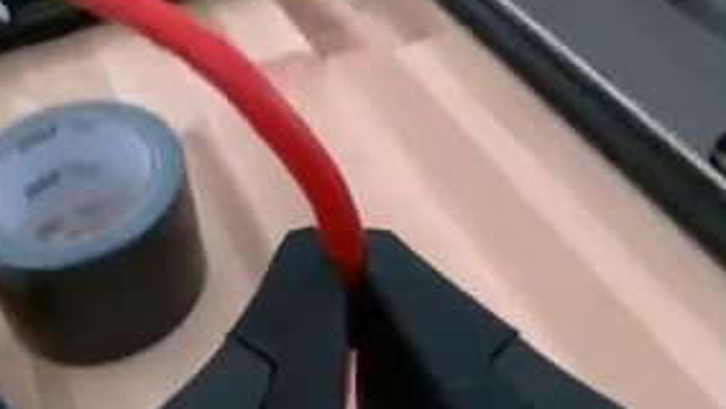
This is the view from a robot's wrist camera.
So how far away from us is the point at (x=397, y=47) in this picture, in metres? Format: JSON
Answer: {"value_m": 0.541}
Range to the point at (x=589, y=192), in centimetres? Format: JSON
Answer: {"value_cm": 44.9}
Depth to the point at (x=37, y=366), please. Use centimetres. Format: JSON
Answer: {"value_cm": 38.0}
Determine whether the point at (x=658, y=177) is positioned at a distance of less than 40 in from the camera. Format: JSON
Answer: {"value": true}
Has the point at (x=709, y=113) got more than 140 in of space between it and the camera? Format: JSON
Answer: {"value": false}
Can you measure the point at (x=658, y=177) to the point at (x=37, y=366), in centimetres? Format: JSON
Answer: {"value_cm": 32.1}
